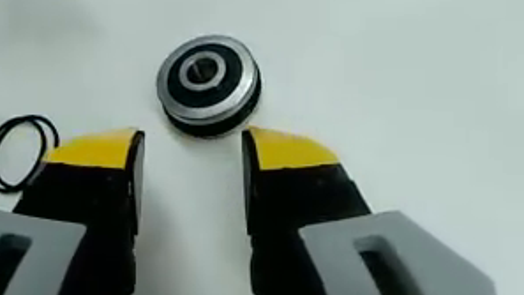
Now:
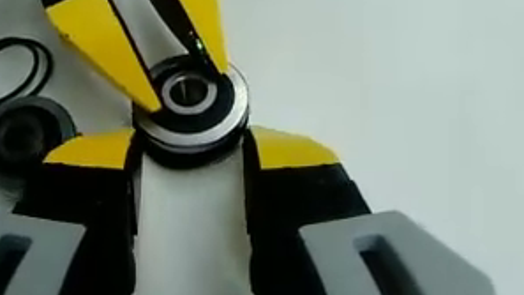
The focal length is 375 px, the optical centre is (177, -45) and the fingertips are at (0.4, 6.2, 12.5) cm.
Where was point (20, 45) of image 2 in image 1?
[23, 123]
